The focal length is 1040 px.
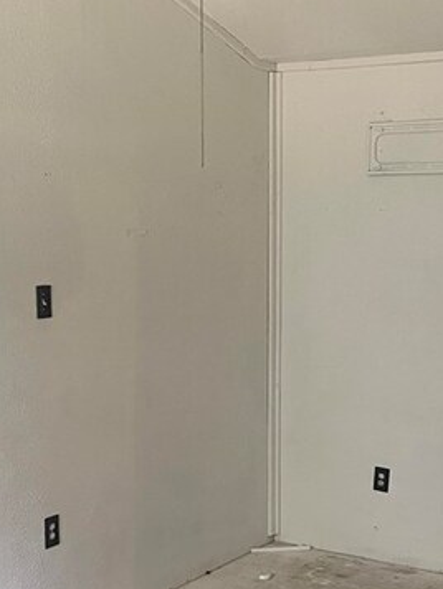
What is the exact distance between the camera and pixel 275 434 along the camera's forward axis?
15.6 feet

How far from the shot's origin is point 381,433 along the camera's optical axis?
4.50 meters

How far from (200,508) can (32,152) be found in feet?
5.55

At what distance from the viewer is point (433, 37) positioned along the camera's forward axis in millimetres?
4118

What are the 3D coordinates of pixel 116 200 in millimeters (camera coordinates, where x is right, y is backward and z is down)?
(-373, -3763, -329)

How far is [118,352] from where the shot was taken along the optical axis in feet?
12.4

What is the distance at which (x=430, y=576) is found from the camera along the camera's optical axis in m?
4.30

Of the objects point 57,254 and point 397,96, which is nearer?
point 57,254

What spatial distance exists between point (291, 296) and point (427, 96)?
3.38ft

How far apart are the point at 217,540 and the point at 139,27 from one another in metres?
2.10

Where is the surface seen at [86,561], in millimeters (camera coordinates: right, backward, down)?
(-489, -3679, 969)

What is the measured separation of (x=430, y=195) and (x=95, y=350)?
1581mm

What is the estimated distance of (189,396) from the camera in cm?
418

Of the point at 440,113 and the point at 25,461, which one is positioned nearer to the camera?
the point at 25,461

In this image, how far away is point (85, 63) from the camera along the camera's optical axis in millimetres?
3623

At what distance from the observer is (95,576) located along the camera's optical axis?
12.2ft

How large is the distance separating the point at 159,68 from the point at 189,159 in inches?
14.4

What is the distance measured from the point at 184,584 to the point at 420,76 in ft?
7.53

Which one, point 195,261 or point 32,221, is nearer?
point 32,221

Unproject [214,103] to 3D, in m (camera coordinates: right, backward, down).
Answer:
(-0.03, -4.29, -0.76)

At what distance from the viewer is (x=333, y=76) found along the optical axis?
4.53 metres
